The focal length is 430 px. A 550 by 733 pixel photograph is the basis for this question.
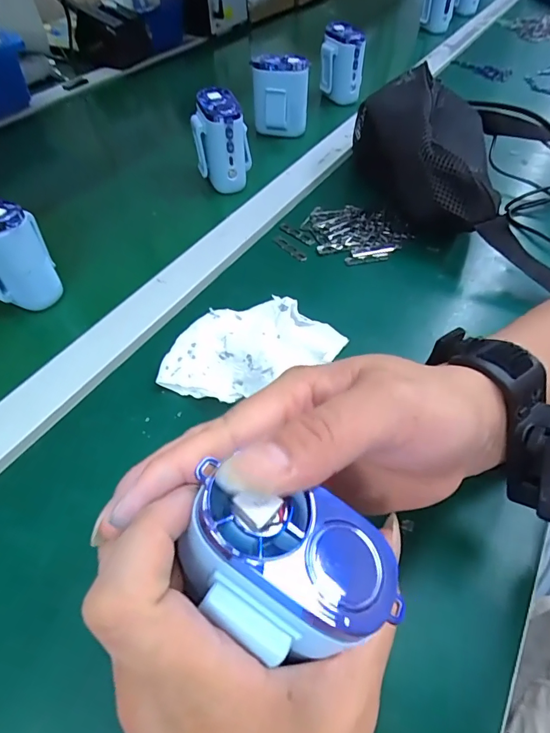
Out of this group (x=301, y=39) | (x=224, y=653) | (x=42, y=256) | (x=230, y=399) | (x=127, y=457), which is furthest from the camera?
(x=301, y=39)

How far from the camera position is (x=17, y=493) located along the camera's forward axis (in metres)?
0.26

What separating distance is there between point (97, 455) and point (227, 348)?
0.11 m

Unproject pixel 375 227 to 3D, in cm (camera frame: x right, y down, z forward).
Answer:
(10.0, -13.9, 42.7)

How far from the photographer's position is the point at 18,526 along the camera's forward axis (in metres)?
0.25

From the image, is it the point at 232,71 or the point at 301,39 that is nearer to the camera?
the point at 232,71

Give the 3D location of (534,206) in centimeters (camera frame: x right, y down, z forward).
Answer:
(27.0, -16.7, 44.6)

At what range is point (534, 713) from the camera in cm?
20.1

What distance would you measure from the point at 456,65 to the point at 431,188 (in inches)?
21.27

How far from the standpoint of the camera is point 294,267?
39.6 cm

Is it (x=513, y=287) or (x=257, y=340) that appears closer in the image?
(x=257, y=340)

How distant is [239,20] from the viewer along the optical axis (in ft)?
2.79

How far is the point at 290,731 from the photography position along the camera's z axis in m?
0.12

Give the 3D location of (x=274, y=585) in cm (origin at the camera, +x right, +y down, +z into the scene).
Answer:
(0.0, 6.5, 12.7)

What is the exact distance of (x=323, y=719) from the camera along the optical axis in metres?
0.13

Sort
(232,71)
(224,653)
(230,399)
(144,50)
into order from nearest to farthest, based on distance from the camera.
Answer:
1. (224,653)
2. (230,399)
3. (144,50)
4. (232,71)

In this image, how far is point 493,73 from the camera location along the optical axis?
68.7cm

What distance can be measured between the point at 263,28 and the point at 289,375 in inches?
42.43

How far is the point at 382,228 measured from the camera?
426 mm

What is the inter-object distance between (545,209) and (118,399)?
0.46 metres

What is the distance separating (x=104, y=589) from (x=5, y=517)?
7.21 inches

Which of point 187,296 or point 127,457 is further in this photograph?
point 187,296

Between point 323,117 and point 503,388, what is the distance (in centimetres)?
57.3
